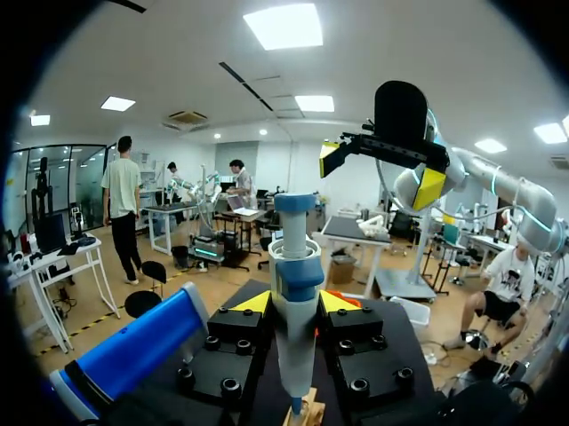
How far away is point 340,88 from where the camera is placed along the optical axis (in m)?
2.105

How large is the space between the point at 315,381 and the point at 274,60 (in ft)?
8.264

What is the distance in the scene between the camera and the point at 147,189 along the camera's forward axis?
355.2 centimetres

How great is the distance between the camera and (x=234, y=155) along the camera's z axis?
223.34 inches

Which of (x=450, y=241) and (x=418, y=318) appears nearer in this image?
(x=418, y=318)

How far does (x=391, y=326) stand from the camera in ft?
1.721

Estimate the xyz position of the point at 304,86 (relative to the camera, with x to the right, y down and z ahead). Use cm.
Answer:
(15.9, -190.9, 216.5)

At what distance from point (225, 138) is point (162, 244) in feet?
11.887

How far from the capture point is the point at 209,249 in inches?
98.37

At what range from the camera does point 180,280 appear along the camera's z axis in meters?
1.972

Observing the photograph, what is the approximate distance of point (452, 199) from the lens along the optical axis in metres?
4.293

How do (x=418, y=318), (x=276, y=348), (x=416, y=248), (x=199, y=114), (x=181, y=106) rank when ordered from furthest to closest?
(x=416, y=248) → (x=199, y=114) → (x=181, y=106) → (x=418, y=318) → (x=276, y=348)

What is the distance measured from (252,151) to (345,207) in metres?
3.311

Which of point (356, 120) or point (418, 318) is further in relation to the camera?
point (356, 120)

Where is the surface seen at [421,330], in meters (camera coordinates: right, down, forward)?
(1.065, 0.906, 1.097)

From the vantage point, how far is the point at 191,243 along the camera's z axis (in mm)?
2798

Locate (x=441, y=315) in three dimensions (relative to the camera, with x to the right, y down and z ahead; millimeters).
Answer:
(1721, 1094, 1478)

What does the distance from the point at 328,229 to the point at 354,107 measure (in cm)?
225.5

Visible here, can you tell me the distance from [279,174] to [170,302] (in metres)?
5.493

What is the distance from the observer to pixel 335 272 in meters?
2.277

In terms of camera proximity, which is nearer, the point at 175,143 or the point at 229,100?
the point at 229,100

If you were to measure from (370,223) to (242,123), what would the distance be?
338.9 cm

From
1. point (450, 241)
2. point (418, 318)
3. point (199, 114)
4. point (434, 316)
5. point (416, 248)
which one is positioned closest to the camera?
point (418, 318)
